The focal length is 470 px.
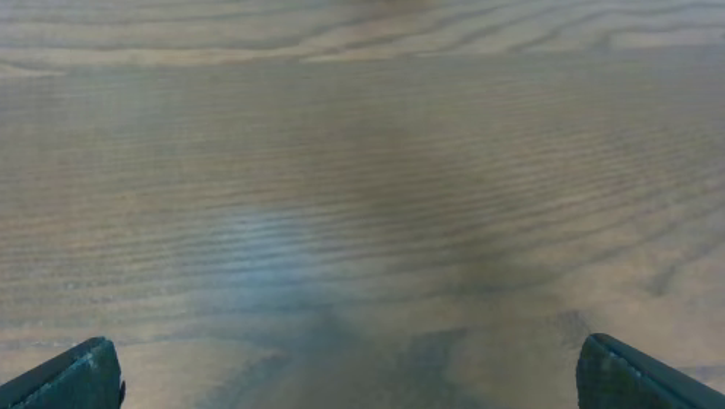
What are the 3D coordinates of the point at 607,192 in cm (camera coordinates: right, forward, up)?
(13.5, 26.7, 0.7)

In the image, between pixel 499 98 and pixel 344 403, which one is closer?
pixel 344 403

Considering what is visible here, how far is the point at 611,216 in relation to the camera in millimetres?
258

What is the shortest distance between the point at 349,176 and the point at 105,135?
13.2 cm

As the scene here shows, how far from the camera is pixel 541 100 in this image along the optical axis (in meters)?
0.303

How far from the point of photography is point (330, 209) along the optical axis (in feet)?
0.781

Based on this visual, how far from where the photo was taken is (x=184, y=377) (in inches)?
7.29

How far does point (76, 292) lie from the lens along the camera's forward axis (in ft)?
0.649

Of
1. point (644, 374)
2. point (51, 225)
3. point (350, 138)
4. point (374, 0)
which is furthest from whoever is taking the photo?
point (374, 0)

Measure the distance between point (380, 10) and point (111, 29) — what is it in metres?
0.179

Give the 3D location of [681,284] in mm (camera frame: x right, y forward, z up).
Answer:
(158, 240, -39)

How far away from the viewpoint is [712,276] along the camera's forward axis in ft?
0.802

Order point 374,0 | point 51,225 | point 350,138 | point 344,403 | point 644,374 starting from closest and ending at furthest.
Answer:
1. point 644,374
2. point 344,403
3. point 51,225
4. point 350,138
5. point 374,0

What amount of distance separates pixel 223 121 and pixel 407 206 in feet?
0.368

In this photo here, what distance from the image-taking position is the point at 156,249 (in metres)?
0.214

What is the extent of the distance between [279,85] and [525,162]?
0.494ft

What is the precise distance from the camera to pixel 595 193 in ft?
0.871

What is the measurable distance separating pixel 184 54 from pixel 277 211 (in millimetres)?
129

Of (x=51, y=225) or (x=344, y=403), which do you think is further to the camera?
(x=51, y=225)

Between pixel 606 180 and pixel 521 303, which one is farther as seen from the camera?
pixel 606 180

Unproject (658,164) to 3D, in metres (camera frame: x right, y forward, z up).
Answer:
(0.174, 0.284, 0.024)

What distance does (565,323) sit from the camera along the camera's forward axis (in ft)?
0.722

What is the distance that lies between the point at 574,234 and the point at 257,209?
162 millimetres
